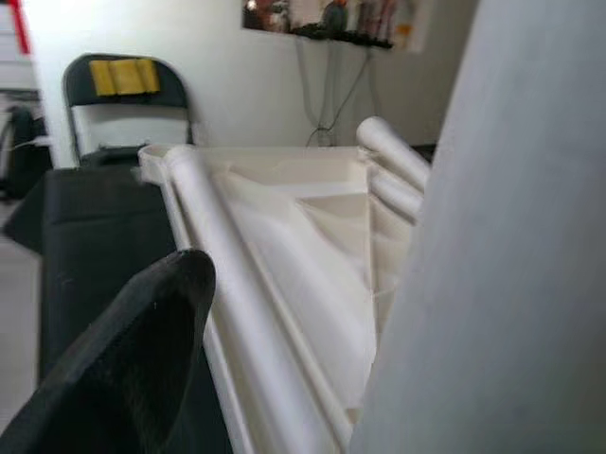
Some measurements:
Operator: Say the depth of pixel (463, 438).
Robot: Looks like 0.072 m.
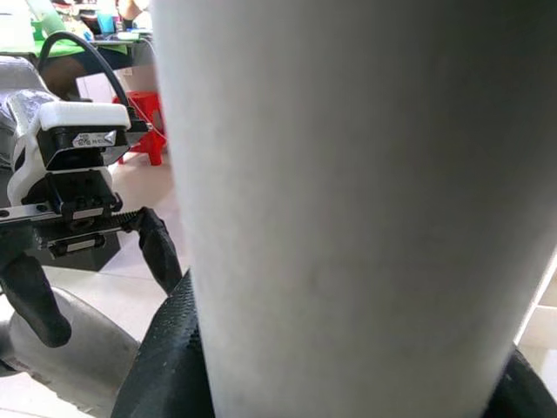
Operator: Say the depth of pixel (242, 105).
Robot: Looks like 0.049 m.
